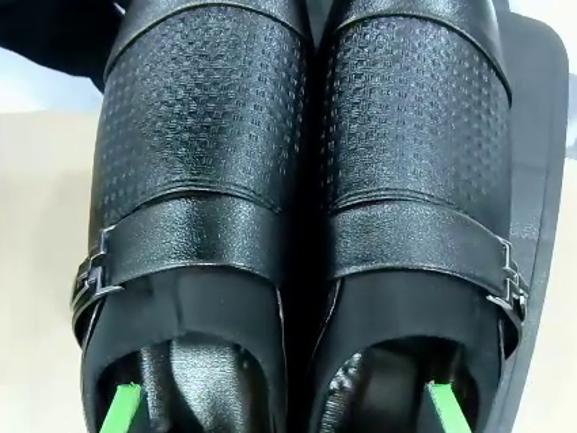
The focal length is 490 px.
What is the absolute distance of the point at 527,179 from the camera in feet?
0.691

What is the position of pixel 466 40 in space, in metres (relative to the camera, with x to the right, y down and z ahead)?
(0.065, -0.066, 0.165)

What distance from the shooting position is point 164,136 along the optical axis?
14.5cm

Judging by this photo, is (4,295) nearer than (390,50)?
No

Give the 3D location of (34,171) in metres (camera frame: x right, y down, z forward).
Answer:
(-0.176, -0.034, 0.310)

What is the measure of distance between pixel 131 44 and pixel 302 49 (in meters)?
0.061

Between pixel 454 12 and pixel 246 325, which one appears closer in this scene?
pixel 246 325

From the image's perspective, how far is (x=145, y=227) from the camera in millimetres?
134

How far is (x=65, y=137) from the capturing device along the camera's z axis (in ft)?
1.031

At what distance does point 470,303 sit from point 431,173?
1.60 inches

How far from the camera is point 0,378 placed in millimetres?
285

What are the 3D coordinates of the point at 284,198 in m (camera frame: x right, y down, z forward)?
(-0.001, -0.005, 0.149)

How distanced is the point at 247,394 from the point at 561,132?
188 millimetres

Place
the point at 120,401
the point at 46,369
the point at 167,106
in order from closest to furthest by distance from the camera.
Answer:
the point at 120,401 < the point at 167,106 < the point at 46,369

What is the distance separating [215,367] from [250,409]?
1.6cm

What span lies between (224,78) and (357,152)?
4.8 centimetres

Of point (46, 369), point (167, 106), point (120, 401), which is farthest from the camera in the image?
point (46, 369)

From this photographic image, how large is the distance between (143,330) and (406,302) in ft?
0.232

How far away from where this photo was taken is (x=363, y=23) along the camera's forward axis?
0.552 ft

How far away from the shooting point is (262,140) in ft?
0.489

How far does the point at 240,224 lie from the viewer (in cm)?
13.6

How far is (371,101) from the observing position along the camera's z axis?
15.7 centimetres

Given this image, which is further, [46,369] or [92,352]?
[46,369]
